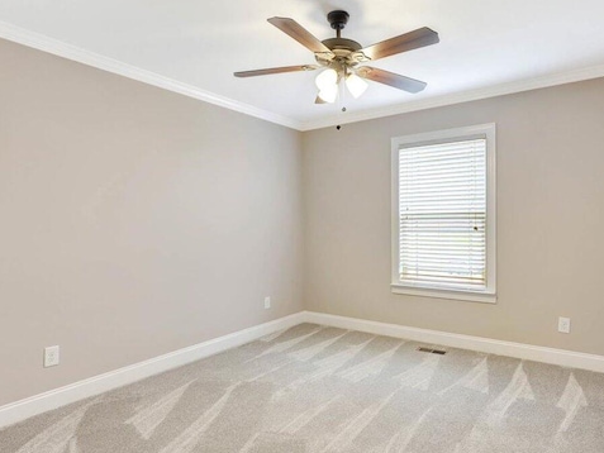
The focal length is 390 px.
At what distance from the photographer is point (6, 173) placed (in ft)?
8.54

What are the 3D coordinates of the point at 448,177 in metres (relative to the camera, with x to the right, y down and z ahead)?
(1.47, -0.48, 3.72)

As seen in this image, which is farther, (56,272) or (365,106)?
(365,106)

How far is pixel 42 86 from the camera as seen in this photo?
9.04 ft

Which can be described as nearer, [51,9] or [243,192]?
[51,9]

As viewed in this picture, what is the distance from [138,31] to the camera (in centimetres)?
257

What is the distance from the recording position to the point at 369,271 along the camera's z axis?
169 inches

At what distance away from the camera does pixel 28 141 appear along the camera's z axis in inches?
106

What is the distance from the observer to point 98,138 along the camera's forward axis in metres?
3.02

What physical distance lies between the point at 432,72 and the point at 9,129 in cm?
300

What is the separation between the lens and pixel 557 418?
2.26 metres

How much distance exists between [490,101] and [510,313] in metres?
1.96

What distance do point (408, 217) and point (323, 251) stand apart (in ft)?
3.80

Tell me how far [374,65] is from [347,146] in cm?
145

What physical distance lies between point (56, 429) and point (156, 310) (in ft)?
3.53

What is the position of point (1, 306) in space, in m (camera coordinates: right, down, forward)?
(-1.84, 0.50, 2.58)

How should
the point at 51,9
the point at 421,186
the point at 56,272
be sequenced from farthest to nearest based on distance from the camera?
the point at 421,186 > the point at 56,272 > the point at 51,9

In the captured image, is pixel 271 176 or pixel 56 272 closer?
pixel 56 272

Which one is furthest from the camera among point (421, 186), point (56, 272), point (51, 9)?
point (421, 186)

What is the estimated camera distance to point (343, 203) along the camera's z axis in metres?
4.48

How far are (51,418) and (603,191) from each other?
4270mm

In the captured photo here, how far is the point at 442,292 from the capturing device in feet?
12.3

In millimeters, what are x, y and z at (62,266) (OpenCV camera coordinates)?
(-1631, 277, 2837)
